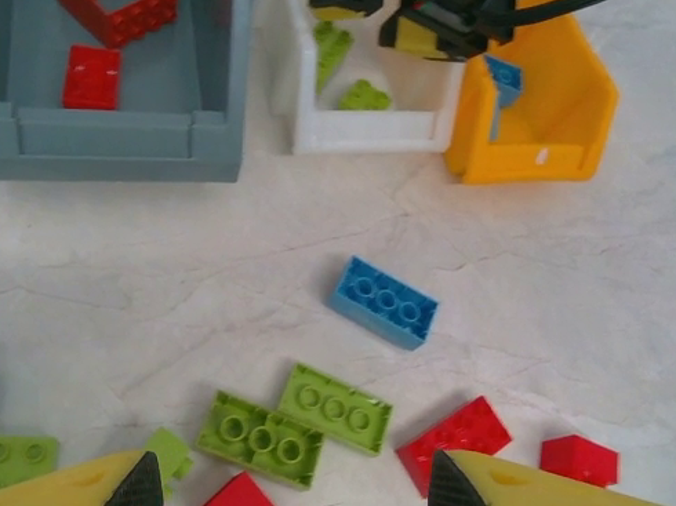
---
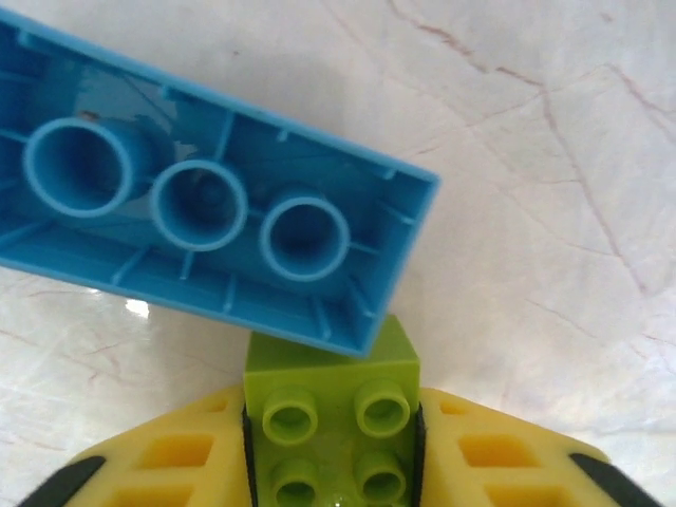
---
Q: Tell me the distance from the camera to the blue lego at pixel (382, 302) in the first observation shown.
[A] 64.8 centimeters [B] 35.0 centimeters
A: [B]
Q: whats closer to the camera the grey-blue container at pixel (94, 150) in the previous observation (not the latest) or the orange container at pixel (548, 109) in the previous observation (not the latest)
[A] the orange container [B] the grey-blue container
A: [B]
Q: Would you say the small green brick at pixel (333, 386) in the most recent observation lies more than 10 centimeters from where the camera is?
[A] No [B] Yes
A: [A]
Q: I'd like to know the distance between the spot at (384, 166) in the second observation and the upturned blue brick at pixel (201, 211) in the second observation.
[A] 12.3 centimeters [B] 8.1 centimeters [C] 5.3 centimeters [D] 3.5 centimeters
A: [D]
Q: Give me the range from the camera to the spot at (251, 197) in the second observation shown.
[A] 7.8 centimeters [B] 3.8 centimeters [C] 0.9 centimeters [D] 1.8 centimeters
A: [A]
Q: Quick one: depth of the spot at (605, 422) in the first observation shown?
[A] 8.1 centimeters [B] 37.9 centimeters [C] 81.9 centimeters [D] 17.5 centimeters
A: [B]
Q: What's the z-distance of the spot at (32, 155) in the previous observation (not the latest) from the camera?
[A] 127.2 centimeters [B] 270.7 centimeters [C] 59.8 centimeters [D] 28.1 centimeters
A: [D]
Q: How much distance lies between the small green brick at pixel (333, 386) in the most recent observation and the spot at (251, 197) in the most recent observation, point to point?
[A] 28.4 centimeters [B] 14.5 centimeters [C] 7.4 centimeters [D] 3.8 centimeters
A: [D]
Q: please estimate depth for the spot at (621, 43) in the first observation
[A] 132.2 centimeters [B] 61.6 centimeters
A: [B]
